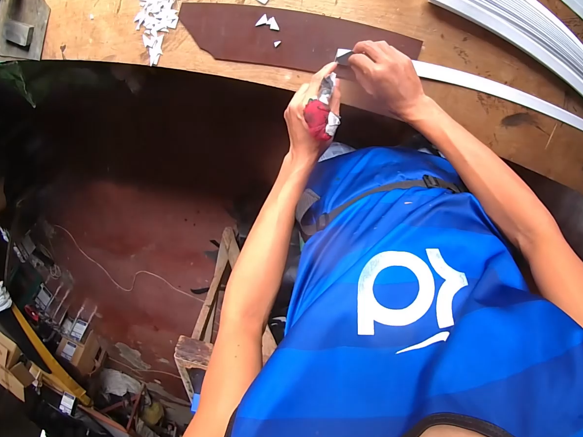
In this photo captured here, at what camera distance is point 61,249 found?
189.1cm

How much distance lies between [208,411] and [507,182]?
0.412 meters

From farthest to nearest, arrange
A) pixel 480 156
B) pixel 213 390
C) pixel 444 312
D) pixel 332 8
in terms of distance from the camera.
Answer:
1. pixel 332 8
2. pixel 480 156
3. pixel 213 390
4. pixel 444 312

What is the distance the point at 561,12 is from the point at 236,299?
77.7cm

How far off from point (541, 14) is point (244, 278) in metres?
0.683

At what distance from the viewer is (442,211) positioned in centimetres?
31.5

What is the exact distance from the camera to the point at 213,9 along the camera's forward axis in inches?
15.96

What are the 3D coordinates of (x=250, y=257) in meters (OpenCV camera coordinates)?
(-0.054, 0.051, 0.395)

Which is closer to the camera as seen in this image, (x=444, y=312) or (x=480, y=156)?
(x=444, y=312)

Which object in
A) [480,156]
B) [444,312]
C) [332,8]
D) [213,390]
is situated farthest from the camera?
[332,8]

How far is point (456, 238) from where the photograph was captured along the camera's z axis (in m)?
0.286

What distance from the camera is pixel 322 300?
271 millimetres

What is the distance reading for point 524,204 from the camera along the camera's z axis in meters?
0.269

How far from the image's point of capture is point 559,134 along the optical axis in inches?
17.50

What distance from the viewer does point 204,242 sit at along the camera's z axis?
66.06 inches

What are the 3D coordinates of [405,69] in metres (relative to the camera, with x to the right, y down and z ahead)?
(0.155, -0.208, 0.361)

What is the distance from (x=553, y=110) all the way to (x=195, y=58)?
72.2cm

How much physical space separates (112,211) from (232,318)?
1.609m

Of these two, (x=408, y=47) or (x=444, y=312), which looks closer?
(x=444, y=312)

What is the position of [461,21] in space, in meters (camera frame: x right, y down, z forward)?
(0.278, -0.334, 0.367)

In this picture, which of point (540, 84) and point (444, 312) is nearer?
point (444, 312)

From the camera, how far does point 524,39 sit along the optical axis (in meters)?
0.340

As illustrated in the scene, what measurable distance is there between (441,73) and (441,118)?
0.458 feet
